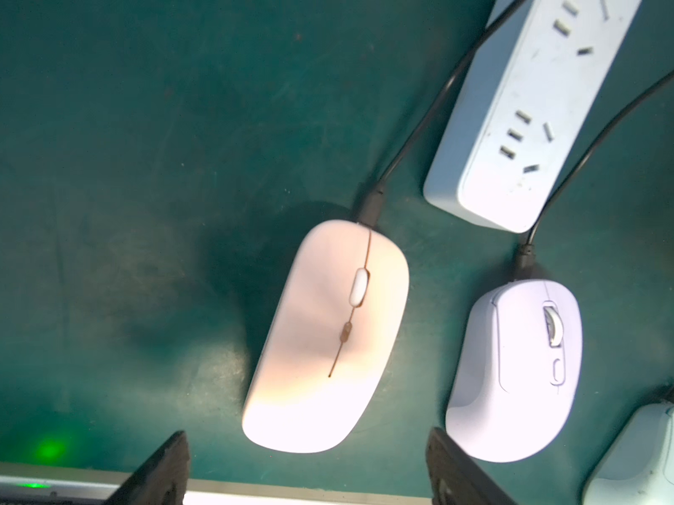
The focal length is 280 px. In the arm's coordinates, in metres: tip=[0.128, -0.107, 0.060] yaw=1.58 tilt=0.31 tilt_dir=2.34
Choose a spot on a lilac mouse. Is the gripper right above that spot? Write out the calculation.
Lilac mouse: at (515, 371)
Going straight down, the gripper lands at: (292, 382)
Gap right in the image ≈ 0.111 m
Gap up in the image ≈ -0.006 m (as if seen from straight overhead; perspective puts the point's pixel above the landing spot)
Image right, in the arm's axes = (cos(yaw), sin(yaw)) = (cos(1.58), sin(1.58)) = (-0.009, 1.000)
Image up, in the arm's axes = (-sin(yaw), cos(yaw)) = (-1.000, -0.009)
Move = gap right × image right + gap up × image up = 0.111 × (-0.009, 1.000) + (-0.006) × (-1.000, -0.009) = (0.005, 0.111) m
Target = tip + move = (0.128, -0.107) + (0.005, 0.111) = (0.133, 0.004) m
Distance to move = √(0.005² + 0.111²) = 0.111 m
Lined up (within 0.02 m)? 0.111 ≥ 0.02, so no
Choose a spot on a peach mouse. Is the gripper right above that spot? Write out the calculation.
Peach mouse: at (328, 341)
Going straight down, the gripper lands at: (292, 382)
Gap right in the image ≈ 0.016 m
Gap up in the image ≈ 0.016 m
Image right, in the arm's axes = (cos(yaw), sin(yaw)) = (cos(1.58), sin(1.58)) = (-0.009, 1.000)
Image up, in the arm's axes = (-sin(yaw), cos(yaw)) = (-1.000, -0.009)
Move = gap right × image right + gap up × image up = 0.016 × (-0.009, 1.000) + 0.016 × (-1.000, -0.009) = (-0.016, 0.016) m
Target = tip + move = (0.128, -0.107) + (-0.016, 0.016) = (0.112, -0.091) m
Distance to move = √((-0.016)² + 0.016²) = 0.023 m
Lined up (within 0.02 m)? 0.023 ≥ 0.02, so no
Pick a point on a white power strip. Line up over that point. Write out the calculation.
White power strip: at (520, 108)
Going straight down, the gripper lands at: (292, 382)
Gap right in the image ≈ 0.087 m
Gap up in the image ≈ 0.102 m
Image right, in the arm's axes = (cos(yaw), sin(yaw)) = (cos(1.58), sin(1.58)) = (-0.009, 1.000)
Image up, in the arm's axes = (-sin(yaw), cos(yaw)) = (-1.000, -0.009)
Move = gap right × image right + gap up × image up = 0.087 × (-0.009, 1.000) + 0.102 × (-1.000, -0.009) = (-0.103, 0.086) m
Target = tip + move = (0.128, -0.107) + (-0.103, 0.086) = (0.025, -0.021) m
Distance to move = √((-0.103)² + 0.086²) = 0.134 m
Lined up already (within 0.02 m)? 0.134 ≥ 0.02, so no
